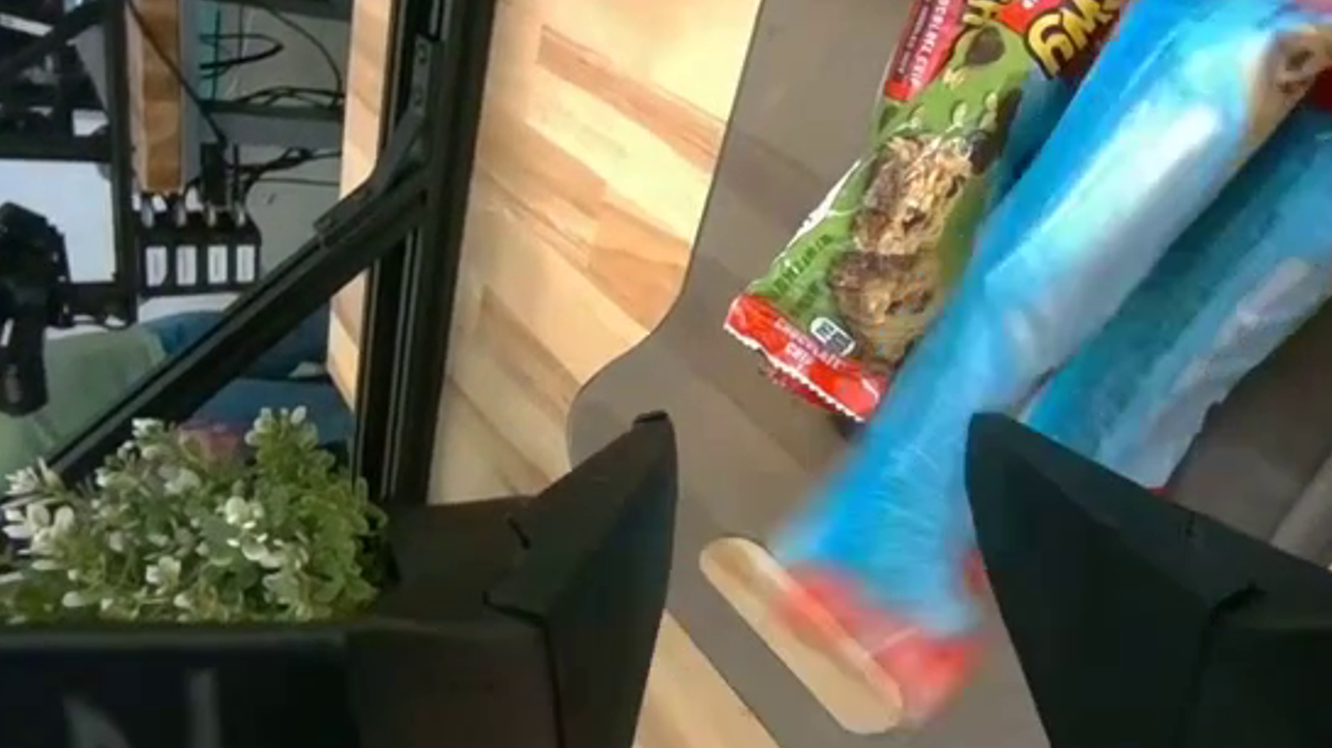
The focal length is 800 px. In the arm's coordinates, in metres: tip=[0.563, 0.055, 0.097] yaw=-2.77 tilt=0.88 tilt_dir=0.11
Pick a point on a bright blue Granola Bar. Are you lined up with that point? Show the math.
Bright blue Granola Bar: at (1088, 275)
Going straight down, the gripper lands at: (1072, 383)
Error right in the image ~ 0.004 m
Error up in the image ~ 0.021 m
Image right, in the arm's axes = (cos(yaw), sin(yaw)) = (cos(-2.77), sin(-2.77)) = (-0.932, -0.363)
Image up, in the arm's axes = (-sin(yaw), cos(yaw)) = (0.363, -0.932)
Move = error right * image right + error up * image up = 0.004 * (-0.932, -0.363) + 0.021 * (0.363, -0.932) = (0.004, -0.021) m
Goal = tip + move = (0.563, 0.055) + (0.004, -0.021) = (0.567, 0.034) m
Distance to move = sqrt(0.004**2 + (-0.021)**2) = 0.021 m
Lined up (within 0.02 m)? 0.021 >= 0.02, so no
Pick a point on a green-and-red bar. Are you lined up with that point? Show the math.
Green-and-red bar: at (903, 228)
Going straight down, the gripper lands at: (1072, 383)
Error right in the image ~ -0.033 m
Error up in the image ~ 0.029 m
Image right, in the arm's axes = (cos(yaw), sin(yaw)) = (cos(-2.77), sin(-2.77)) = (-0.932, -0.363)
Image up, in the arm's axes = (-sin(yaw), cos(yaw)) = (0.363, -0.932)
Move = error right * image right + error up * image up = -0.033 * (-0.932, -0.363) + 0.029 * (0.363, -0.932) = (0.041, -0.015) m
Goal = tip + move = (0.563, 0.055) + (0.041, -0.015) = (0.604, 0.040) m
Distance to move = sqrt(0.041**2 + (-0.015)**2) = 0.044 m
Lined up (within 0.02 m)? 0.044 >= 0.02, so no
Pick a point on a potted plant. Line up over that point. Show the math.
Potted plant: at (184, 507)
Going straight down, the gripper lands at: (1072, 383)
Error right in the image ~ -0.232 m
Error up in the image ~ -0.064 m
Image right, in the arm's axes = (cos(yaw), sin(yaw)) = (cos(-2.77), sin(-2.77)) = (-0.932, -0.363)
Image up, in the arm's axes = (-sin(yaw), cos(yaw)) = (0.363, -0.932)
Move = error right * image right + error up * image up = -0.232 * (-0.932, -0.363) + (-0.064) * (0.363, -0.932) = (0.193, 0.144) m
Goal = tip + move = (0.563, 0.055) + (0.193, 0.144) = (0.756, 0.199) m
Distance to move = sqrt(0.193**2 + 0.144**2) = 0.241 m
Already lined up (within 0.02 m)? 0.241 >= 0.02, so no
